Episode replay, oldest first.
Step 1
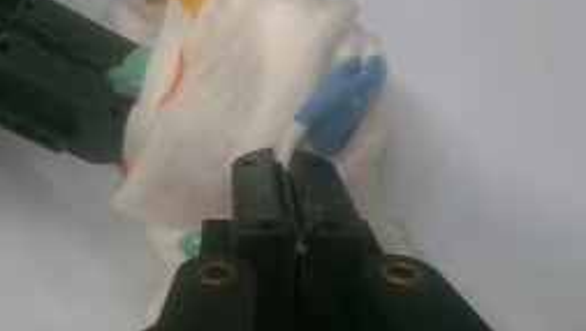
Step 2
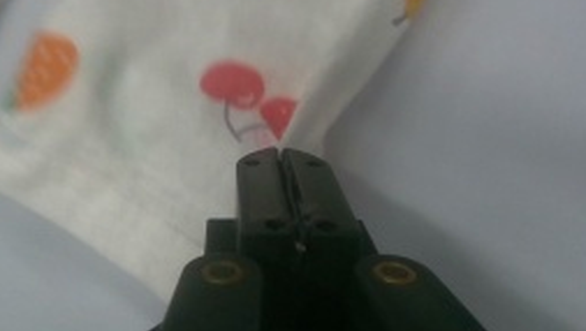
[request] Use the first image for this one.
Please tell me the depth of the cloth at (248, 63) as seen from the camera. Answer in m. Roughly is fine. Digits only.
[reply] 0.10
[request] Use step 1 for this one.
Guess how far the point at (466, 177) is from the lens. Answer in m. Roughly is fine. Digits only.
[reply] 0.15
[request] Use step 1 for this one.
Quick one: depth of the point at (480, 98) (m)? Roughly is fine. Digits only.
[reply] 0.17
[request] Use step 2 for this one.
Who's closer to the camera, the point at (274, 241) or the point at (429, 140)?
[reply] point at (274, 241)
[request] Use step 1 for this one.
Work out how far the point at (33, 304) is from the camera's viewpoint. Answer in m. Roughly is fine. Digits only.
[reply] 0.13
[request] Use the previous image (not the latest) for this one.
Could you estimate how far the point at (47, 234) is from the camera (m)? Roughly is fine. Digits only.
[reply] 0.14
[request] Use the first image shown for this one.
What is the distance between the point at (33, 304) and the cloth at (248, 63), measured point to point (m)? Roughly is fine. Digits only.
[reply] 0.09
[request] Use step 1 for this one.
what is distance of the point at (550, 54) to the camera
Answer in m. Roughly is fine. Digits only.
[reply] 0.18
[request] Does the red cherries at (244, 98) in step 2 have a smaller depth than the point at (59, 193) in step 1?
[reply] yes
